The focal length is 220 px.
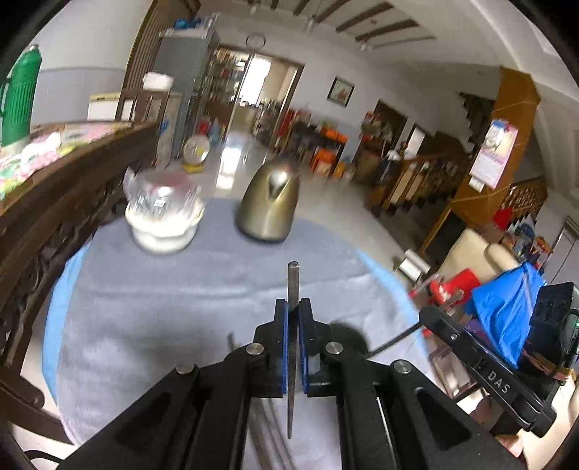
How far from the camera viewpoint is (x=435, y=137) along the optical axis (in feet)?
14.48

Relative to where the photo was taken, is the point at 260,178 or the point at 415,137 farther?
the point at 415,137

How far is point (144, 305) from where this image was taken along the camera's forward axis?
1.066ft

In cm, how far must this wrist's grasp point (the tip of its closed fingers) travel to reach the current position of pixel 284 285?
37.1

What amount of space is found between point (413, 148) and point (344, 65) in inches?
109.68

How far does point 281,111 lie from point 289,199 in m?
4.22

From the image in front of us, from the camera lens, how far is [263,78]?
3475 mm

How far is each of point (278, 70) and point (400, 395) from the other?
16.044 feet

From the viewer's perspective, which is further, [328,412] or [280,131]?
[280,131]

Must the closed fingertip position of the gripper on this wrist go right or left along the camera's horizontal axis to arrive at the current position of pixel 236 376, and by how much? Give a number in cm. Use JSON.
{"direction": "left", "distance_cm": 1.8}

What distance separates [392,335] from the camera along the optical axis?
0.47 m

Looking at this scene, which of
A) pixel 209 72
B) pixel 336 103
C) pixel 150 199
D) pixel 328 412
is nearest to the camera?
pixel 328 412

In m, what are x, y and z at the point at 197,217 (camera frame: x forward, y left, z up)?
(0.443, 0.195, 0.067)

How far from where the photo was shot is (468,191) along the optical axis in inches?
63.26

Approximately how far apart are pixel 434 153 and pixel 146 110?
6.03 metres

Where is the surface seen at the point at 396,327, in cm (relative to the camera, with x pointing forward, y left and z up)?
(48.9, -27.0, -19.7)

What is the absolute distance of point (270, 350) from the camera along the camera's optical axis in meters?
0.08

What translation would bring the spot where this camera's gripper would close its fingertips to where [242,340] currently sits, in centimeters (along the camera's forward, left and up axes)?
(22.2, 7.9, -12.1)

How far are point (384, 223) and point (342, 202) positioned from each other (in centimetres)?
68.0

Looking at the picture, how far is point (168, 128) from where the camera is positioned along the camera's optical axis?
1.77 m

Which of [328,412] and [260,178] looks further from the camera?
[260,178]

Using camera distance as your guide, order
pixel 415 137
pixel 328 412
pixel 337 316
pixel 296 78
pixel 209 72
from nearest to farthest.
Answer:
pixel 328 412
pixel 337 316
pixel 209 72
pixel 296 78
pixel 415 137

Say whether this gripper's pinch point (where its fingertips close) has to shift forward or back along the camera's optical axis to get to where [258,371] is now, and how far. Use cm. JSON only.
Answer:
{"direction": "back", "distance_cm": 5.7}

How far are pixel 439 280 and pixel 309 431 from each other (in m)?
1.74

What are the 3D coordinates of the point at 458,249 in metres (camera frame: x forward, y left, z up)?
(1.509, -1.459, -0.006)

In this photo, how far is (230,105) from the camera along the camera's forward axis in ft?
11.69

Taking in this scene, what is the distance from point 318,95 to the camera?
145.31 inches
